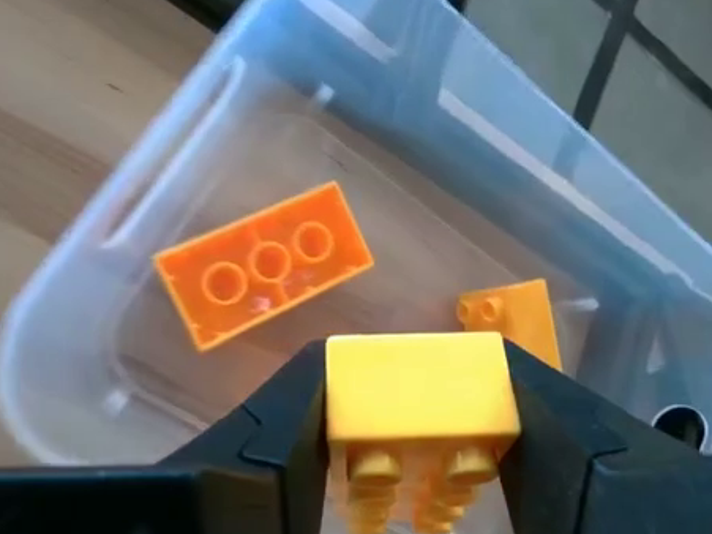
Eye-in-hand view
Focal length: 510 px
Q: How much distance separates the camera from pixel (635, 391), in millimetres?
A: 226 millimetres
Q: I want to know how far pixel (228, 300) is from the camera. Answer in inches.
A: 6.4 inches
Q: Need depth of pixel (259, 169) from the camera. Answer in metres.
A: 0.197 metres
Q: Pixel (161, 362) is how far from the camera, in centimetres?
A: 17.6 centimetres
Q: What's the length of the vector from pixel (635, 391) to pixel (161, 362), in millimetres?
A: 200 millimetres
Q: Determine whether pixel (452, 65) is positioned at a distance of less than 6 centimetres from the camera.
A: no
